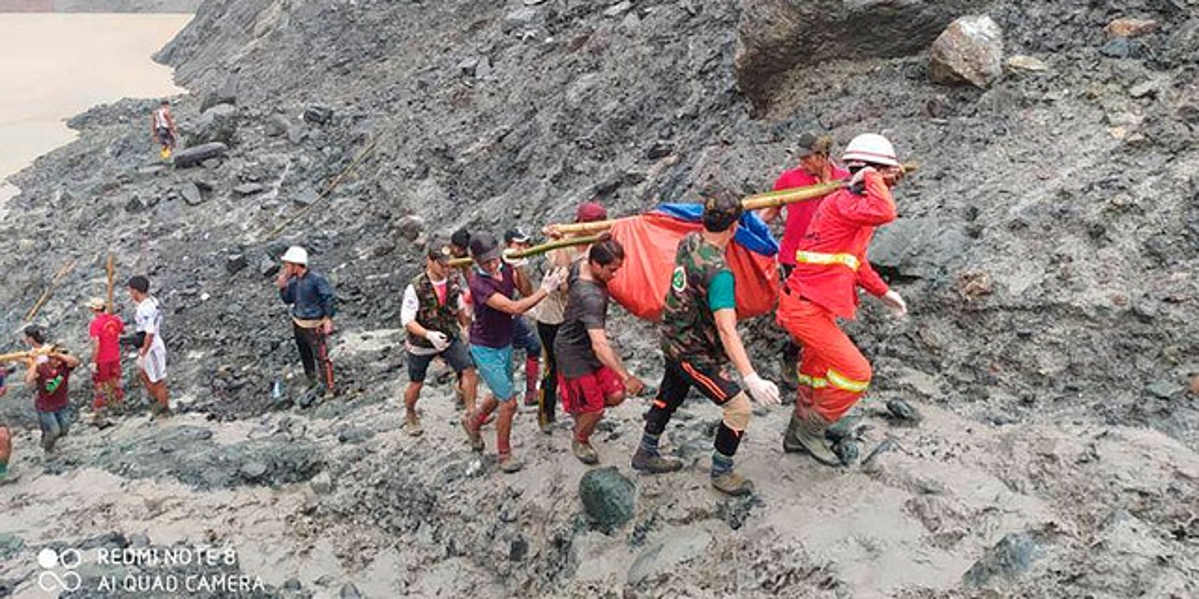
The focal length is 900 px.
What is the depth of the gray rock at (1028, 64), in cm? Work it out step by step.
Edge pixels: (1004, 61), (1048, 66)
Physical span ≈ 32.6 cm
Apparent span = √((1048 - 1004)² + (66 - 61)²) = 44 px
Distance from the camera = focal length × physical span / apparent span = 900 × 32.6 / 44 = 666.8 cm
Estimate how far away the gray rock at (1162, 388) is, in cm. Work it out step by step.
Edge pixels: (1144, 388), (1184, 391)
Physical span ≈ 20.7 cm
Apparent span = √((1184 - 1144)² + (391 - 388)²) = 40 px
Distance from the camera = focal length × physical span / apparent span = 900 × 20.7 / 40 = 465.8 cm
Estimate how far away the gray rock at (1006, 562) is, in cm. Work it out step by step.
Edge pixels: (968, 586), (1032, 535)
Physical span ≈ 34.6 cm
Apparent span = √((1032 - 968)² + (586 - 535)²) = 82 px
Distance from the camera = focal length × physical span / apparent span = 900 × 34.6 / 82 = 379.8 cm
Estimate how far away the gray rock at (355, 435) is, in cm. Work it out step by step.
Edge pixels: (338, 435), (373, 435)
Physical span ≈ 26.4 cm
Apparent span = 373 - 338 = 35 px
Distance from the camera = focal length × physical span / apparent span = 900 × 26.4 / 35 = 678.9 cm
